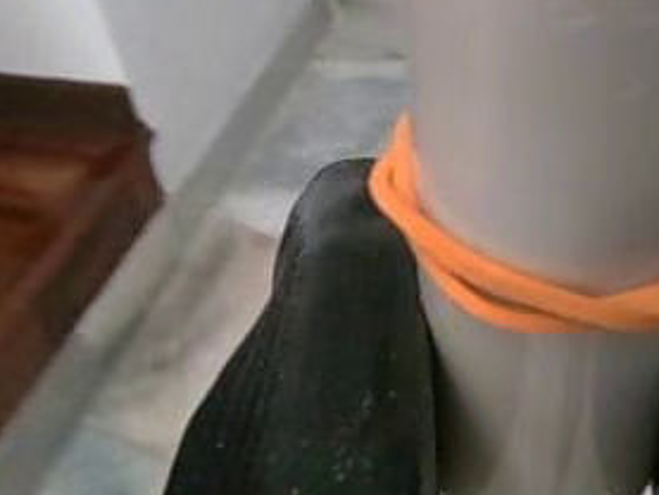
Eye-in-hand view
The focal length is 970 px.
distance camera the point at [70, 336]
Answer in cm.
102.5
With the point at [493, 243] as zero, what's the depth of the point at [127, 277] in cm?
104.3
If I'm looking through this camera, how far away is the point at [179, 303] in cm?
116.7
